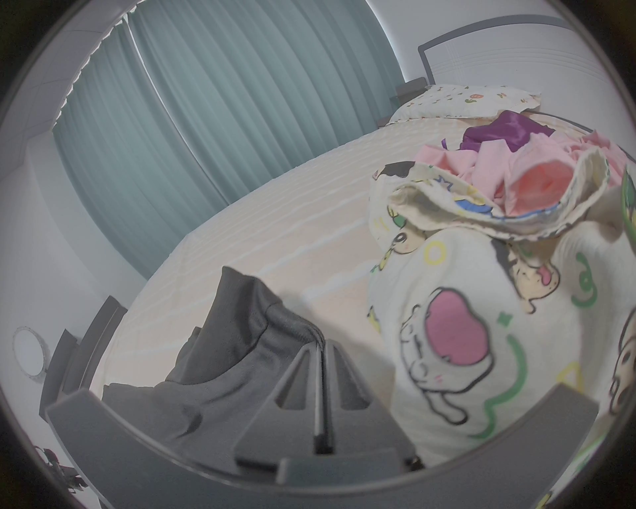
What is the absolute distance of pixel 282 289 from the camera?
0.596ft

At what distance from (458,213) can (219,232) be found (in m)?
0.628

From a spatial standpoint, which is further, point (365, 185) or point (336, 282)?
point (365, 185)

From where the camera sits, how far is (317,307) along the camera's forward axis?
0.471ft

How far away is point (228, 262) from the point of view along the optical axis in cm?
30.7

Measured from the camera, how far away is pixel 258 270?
232mm

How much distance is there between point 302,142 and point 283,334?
1.316 meters

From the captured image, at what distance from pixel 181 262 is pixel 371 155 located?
2.391 feet

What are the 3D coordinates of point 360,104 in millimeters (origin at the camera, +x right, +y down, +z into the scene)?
(318, -1123, 1002)

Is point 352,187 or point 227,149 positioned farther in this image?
point 227,149

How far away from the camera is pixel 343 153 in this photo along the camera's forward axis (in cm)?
62.1

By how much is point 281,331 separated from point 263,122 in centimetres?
136.3

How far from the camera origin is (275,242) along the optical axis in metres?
0.274

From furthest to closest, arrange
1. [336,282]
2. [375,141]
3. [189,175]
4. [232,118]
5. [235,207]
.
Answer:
1. [189,175]
2. [232,118]
3. [235,207]
4. [375,141]
5. [336,282]

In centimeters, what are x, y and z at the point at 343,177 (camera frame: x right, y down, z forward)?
(5.9, -18.1, 37.8)

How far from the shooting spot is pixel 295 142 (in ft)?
3.598

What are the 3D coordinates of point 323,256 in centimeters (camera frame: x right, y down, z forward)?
(0.5, 0.2, 19.2)

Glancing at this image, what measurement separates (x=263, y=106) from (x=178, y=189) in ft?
3.162

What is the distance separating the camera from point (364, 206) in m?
0.234

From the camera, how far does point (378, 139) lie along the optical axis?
577mm

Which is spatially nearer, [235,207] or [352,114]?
[235,207]

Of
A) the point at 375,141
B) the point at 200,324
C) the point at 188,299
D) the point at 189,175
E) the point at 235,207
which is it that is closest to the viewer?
the point at 200,324
